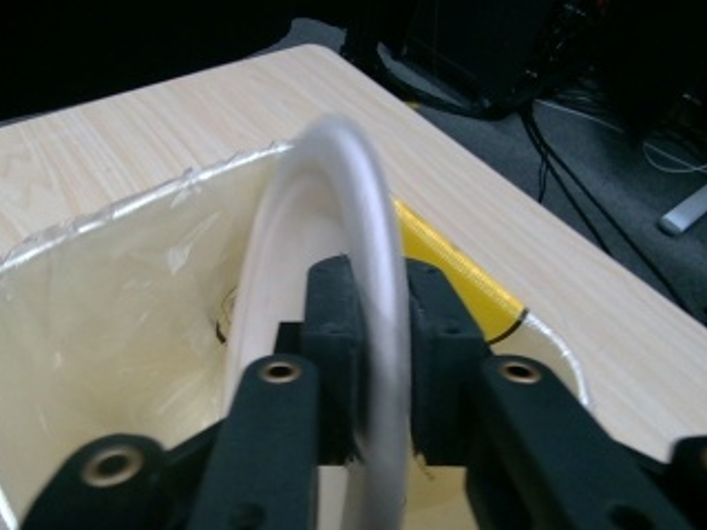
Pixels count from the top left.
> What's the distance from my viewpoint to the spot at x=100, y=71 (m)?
Approx. 1.064 metres.
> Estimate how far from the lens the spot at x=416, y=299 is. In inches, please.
Approx. 3.5 inches.
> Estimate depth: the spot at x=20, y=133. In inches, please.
Approx. 14.8 inches.
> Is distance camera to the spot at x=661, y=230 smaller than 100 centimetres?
No.
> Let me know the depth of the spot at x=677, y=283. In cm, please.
Approx. 136.6 centimetres.
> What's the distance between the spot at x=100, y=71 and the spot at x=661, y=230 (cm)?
Approx. 161.1 centimetres.
